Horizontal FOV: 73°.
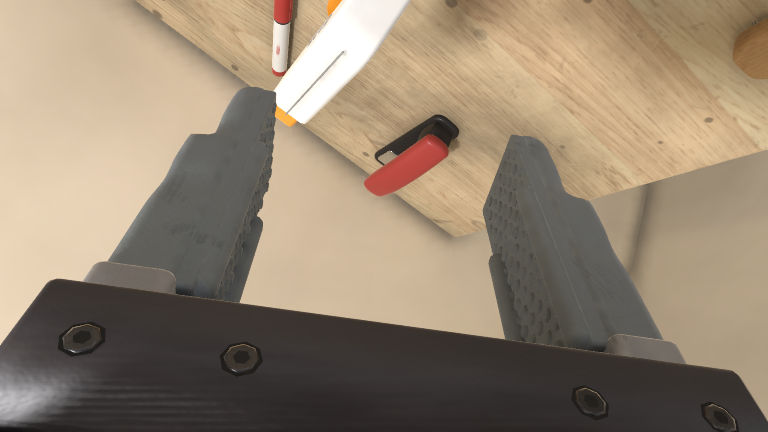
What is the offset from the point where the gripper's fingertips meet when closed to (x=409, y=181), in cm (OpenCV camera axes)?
(2.9, -2.3, 46.4)

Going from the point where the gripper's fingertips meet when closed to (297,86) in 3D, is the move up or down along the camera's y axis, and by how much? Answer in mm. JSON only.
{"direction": "up", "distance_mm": 46}

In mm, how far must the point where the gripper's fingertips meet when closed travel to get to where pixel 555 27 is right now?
342

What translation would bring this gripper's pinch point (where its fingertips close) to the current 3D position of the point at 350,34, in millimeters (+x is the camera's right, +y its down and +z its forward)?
(-15, -60, 70)

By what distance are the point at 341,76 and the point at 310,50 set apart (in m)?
0.018

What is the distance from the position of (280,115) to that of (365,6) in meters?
0.089

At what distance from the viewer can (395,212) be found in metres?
0.763

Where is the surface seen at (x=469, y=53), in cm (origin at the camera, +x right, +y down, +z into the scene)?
(8.1, -15.4, 49.0)

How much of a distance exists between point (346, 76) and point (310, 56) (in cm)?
1.9

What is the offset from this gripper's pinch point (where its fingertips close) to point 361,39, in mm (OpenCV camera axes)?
(-11, -58, 72)

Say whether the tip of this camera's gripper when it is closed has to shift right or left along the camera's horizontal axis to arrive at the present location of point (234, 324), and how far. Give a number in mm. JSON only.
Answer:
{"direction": "left", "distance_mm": 19}

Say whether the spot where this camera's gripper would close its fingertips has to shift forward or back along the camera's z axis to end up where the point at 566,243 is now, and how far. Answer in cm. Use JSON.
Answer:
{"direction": "back", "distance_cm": 4.3}

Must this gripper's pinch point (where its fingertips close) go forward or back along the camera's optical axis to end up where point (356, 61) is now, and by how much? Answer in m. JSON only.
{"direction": "forward", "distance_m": 0.077}

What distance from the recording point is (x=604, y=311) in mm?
93

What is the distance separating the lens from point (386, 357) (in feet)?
0.212

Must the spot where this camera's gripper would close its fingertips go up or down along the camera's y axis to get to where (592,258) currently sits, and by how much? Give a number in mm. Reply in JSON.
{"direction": "down", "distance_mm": 27}

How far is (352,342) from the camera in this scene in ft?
0.214

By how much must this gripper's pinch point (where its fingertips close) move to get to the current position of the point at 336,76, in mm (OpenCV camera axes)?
(-23, -47, 88)

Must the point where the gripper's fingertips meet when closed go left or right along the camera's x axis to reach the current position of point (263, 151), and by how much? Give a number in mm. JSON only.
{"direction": "left", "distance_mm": 28}

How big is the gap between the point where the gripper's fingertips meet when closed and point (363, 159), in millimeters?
573
